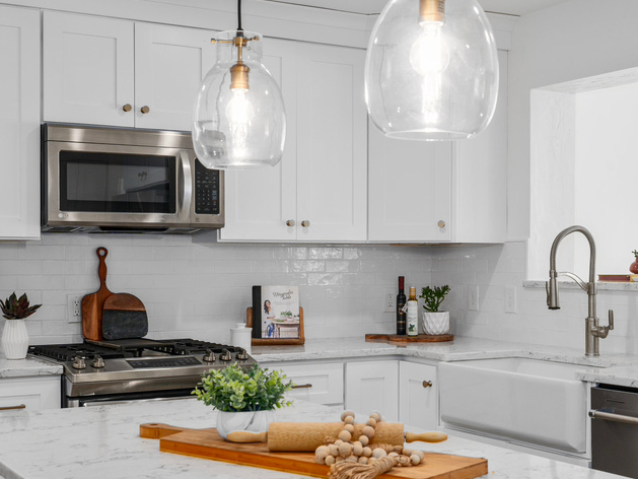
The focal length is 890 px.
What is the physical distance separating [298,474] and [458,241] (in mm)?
2803

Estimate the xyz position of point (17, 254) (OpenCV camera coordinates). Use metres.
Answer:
(-1.34, 0.07, 3.98)

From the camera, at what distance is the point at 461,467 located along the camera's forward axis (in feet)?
5.58

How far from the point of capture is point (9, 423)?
2.29 m

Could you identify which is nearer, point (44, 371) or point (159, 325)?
point (44, 371)

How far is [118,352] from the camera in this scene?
3.73 metres

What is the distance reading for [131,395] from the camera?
3469 mm

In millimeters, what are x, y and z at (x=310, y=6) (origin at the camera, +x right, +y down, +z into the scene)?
(-38, -1107, 4268)

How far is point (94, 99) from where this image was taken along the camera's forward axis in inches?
151

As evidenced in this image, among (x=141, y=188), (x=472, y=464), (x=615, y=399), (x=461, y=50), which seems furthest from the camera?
(x=141, y=188)

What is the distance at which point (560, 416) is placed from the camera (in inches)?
127

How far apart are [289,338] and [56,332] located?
1.10 metres

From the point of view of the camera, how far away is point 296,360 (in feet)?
12.9

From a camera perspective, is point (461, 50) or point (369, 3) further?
point (369, 3)

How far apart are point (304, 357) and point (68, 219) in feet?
3.82

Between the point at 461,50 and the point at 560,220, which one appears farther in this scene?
the point at 560,220

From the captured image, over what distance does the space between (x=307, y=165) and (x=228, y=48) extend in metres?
2.40

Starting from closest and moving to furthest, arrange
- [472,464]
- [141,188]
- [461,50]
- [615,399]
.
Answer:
1. [461,50]
2. [472,464]
3. [615,399]
4. [141,188]

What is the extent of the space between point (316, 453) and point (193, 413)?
767 mm

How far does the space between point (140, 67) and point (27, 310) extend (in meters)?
1.15

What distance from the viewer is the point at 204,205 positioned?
3.99 m

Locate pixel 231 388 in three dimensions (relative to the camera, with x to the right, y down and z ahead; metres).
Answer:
(-0.19, 0.33, 1.97)

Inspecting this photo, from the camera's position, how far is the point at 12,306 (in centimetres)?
366
